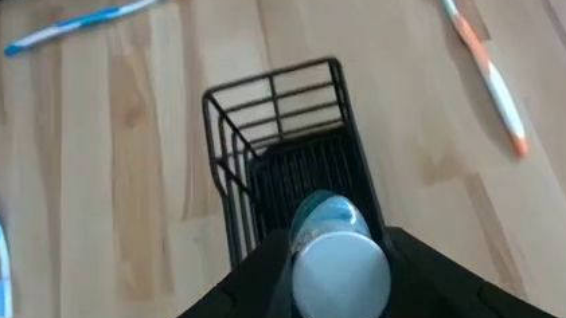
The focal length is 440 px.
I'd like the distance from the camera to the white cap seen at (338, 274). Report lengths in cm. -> Close to 9.0 cm.
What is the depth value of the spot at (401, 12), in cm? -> The spot at (401, 12) sits about 34.5 cm away.
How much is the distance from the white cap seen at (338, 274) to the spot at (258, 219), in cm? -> I get 21.1 cm.
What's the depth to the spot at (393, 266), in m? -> About 0.088 m.
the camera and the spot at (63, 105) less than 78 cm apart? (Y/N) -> Y
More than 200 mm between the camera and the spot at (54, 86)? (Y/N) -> Y
